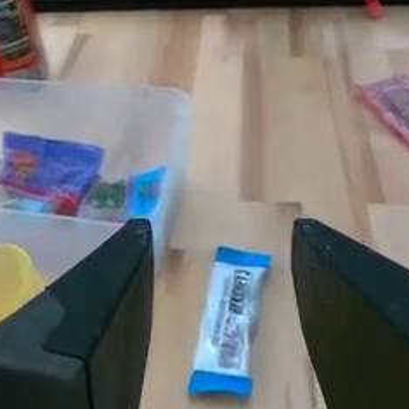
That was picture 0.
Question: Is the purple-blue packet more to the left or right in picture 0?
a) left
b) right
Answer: a

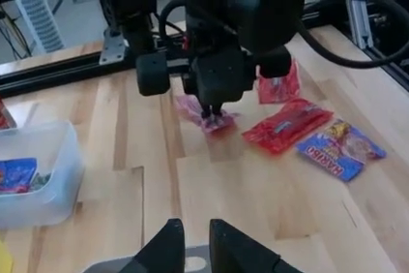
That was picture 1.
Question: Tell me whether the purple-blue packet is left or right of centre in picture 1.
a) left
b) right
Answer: b

